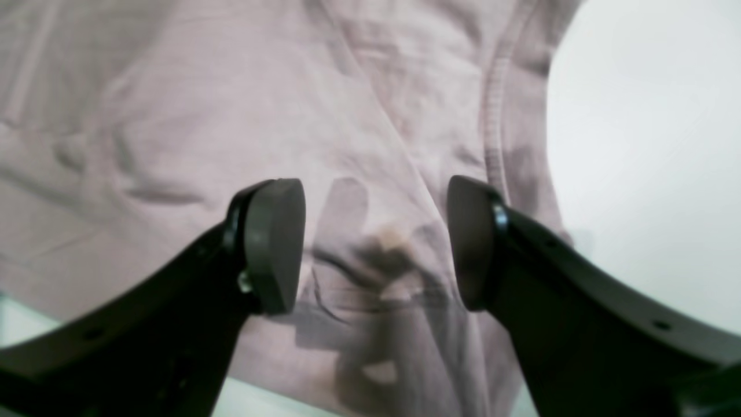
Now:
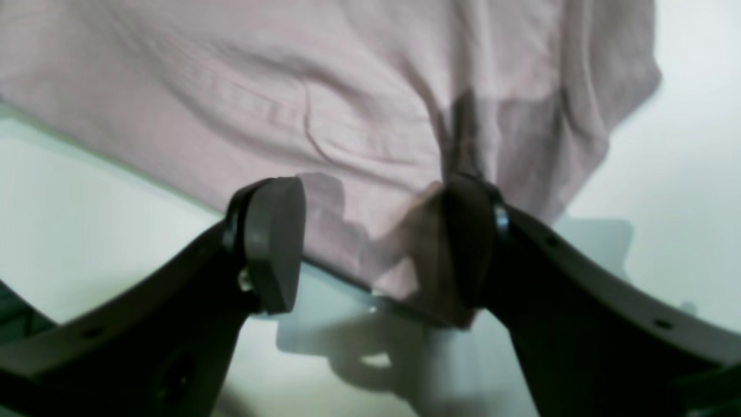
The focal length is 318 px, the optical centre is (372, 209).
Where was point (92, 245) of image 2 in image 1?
out of view
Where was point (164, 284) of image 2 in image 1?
on the gripper
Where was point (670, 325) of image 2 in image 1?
on the gripper
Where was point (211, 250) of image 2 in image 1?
on the gripper
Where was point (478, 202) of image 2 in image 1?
on the gripper
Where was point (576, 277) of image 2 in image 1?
on the gripper
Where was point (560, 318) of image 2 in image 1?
on the gripper
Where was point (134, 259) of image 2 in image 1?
out of view
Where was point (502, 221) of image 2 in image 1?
on the gripper
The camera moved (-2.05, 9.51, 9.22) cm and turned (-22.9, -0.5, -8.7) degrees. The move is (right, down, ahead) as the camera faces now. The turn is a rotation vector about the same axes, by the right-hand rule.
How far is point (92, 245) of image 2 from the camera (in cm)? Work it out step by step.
Same point in image 1: out of view, so can't triangulate
Depth ≈ 13.3 cm
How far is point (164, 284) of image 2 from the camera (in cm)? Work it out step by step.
Same point in image 1: it moves with the camera, so can't triangulate
Depth ≈ 6.4 cm
